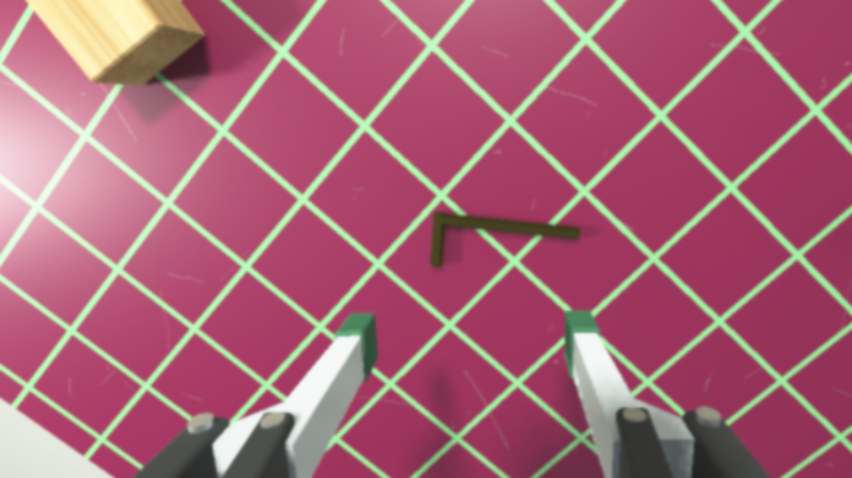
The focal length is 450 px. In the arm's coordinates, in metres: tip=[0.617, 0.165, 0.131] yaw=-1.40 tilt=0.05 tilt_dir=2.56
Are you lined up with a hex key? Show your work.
Hex key: at (491, 226)
Where the gripper would land: (486, 247)
Error right in the picture ≈ 0.003 m
Error up in the picture ≈ 0.014 m
Picture right, in the arm's axes = (cos(yaw), sin(yaw)) = (cos(-1.40), sin(-1.40)) = (0.170, -0.985)
Picture up, in the arm's axes = (-sin(yaw), cos(yaw)) = (0.985, 0.170)
Move = error right * picture right + error up * picture up = 0.003 * (0.170, -0.985) + 0.014 * (0.985, 0.170) = (0.014, -0.001) m
Goal = tip + move = (0.617, 0.165) + (0.014, -0.001) = (0.631, 0.164) m
Distance to move = sqrt(0.014^2 + (-0.001)^2) = 0.014 m
Lined up (within 0.02 m)? 0.014 < 0.02, so yes
